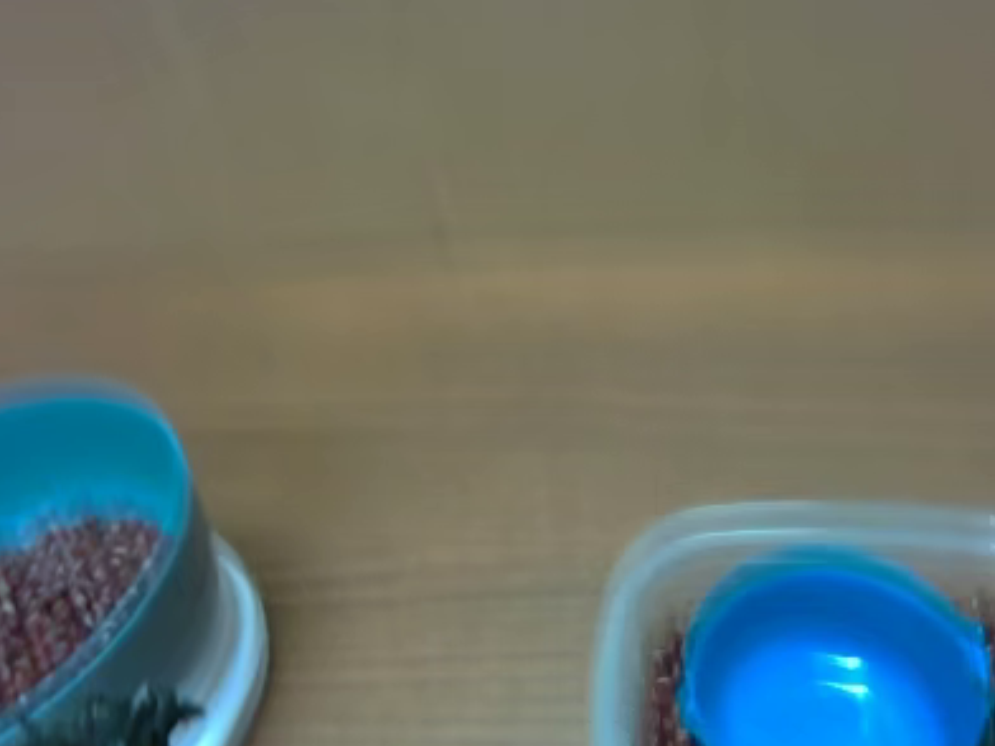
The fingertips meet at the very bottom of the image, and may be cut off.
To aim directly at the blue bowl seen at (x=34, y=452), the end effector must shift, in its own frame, down.
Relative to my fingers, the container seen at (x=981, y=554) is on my right.
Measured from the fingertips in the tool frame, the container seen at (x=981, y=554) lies 13 centimetres right, 8 centimetres down and 16 centimetres forward.
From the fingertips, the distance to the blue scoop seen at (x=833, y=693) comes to 22 centimetres.
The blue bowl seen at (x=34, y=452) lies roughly 34 centimetres from the fingertips.
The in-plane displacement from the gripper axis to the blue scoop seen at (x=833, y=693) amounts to 9 centimetres right and 13 centimetres down.
